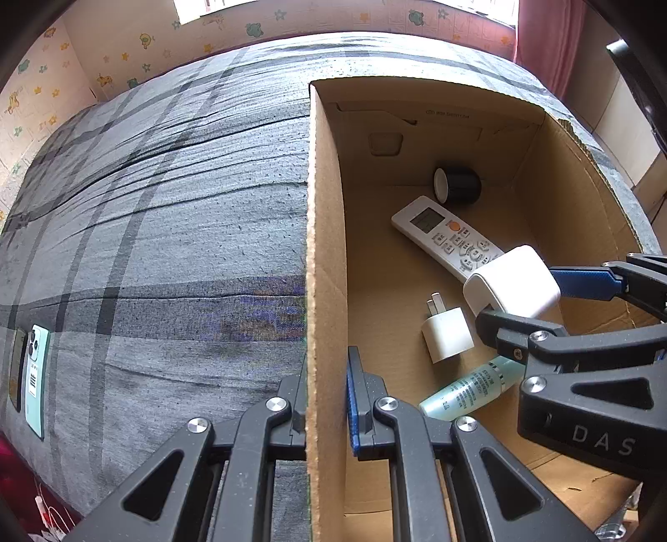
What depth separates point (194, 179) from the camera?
26.8 centimetres

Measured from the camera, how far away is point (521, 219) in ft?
0.685

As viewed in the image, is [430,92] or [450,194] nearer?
[430,92]

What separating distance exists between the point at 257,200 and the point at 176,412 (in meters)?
0.208

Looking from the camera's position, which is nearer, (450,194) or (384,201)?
(450,194)

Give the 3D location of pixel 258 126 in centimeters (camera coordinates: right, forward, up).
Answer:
(-10.0, 30.5, 23.1)

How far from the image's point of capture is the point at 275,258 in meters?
0.211

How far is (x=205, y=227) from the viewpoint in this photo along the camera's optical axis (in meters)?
0.233

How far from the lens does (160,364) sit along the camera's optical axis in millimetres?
176

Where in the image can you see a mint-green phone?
[37, 380]

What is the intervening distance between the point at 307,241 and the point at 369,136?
0.157 metres

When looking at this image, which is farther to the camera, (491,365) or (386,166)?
(386,166)

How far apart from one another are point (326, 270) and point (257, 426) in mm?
58

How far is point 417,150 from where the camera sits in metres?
0.199

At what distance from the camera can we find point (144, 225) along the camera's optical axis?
0.244 meters

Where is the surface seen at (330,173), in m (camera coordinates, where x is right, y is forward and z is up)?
(0.001, 0.126, 0.060)

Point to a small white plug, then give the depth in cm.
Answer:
(446,333), 15.0 cm

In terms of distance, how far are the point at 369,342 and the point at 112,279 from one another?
280mm

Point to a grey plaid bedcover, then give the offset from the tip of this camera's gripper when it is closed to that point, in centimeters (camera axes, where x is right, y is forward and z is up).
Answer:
(167, 233), offset (-17.5, 10.5, 9.4)

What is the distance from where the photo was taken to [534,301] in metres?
0.101
